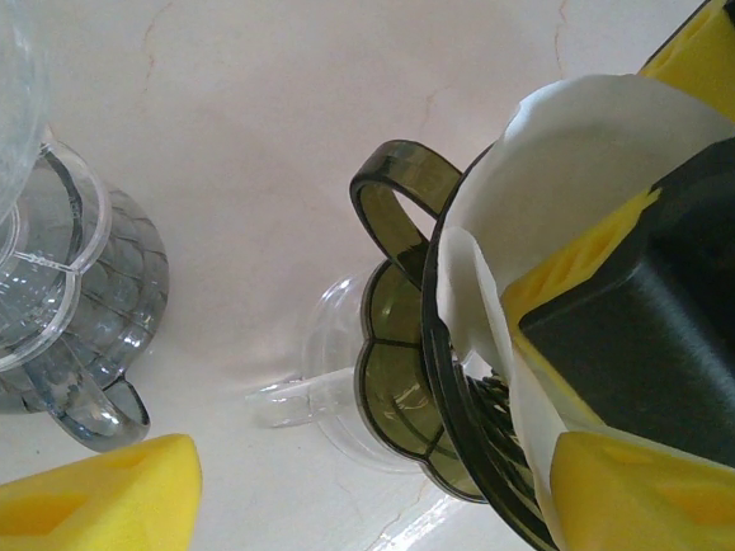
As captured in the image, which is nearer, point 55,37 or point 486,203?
point 486,203

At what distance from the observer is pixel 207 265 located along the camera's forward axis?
0.256m

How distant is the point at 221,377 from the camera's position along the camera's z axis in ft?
0.808

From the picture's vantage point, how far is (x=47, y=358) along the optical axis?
0.504 ft

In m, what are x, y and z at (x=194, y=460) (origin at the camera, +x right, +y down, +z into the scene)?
(-0.032, 0.035, 0.093)

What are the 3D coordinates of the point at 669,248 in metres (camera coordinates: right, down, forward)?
(0.047, -0.004, 0.078)

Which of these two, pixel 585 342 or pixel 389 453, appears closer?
pixel 585 342

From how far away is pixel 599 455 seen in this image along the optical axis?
0.261ft

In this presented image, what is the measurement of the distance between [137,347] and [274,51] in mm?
185

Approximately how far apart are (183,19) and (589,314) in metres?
0.285

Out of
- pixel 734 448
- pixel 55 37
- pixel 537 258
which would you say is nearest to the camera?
pixel 734 448

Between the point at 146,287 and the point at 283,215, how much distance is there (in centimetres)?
8.4

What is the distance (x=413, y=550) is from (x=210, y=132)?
0.244 meters

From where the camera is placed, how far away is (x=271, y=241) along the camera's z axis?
0.878 feet

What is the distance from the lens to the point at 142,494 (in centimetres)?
7.3

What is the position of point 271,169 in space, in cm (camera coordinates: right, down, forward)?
(-5.3, -5.9, 27.6)

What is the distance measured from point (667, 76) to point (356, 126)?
186 mm

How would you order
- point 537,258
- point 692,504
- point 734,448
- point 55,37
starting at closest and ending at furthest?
point 692,504 < point 734,448 < point 537,258 < point 55,37

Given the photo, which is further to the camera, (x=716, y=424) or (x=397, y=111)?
(x=397, y=111)

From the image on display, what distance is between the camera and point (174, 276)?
0.251 meters

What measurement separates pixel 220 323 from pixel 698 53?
218 mm

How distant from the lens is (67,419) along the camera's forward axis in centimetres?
15.4

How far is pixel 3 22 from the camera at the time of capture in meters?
0.081
